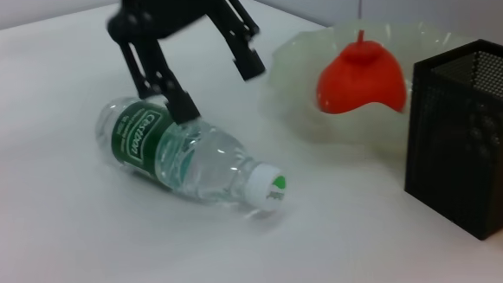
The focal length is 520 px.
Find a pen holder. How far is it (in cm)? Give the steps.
Position in the image: (457, 140)
Edge pixels: (455, 49), (455, 223)
Span in the image = 223 - 49 = 174 px
True span: about 12.6 cm
Depth = focal length * true span / span in the image = 520 * 12.6 / 174 = 37.7 cm
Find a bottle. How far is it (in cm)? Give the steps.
Position in the image: (197, 160)
Edge pixels: (175, 192), (206, 123)
Span in the image = sqrt((206 - 175)^2 + (192 - 123)^2) = 76 px
True span: about 6.0 cm
Depth = focal length * true span / span in the image = 520 * 6.0 / 76 = 41.1 cm
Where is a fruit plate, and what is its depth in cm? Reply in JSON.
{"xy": [374, 125], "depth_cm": 44.4}
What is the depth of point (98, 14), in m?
0.881
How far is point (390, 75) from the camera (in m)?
0.501
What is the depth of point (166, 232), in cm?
39.8
